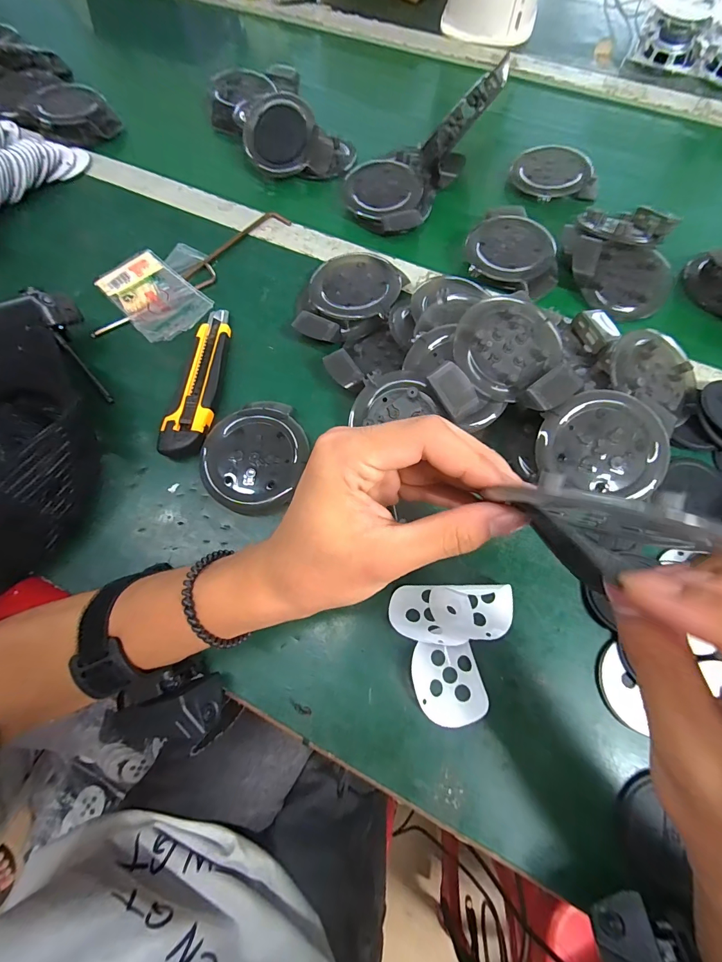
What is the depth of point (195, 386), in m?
0.34
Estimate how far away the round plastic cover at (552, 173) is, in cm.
45.0
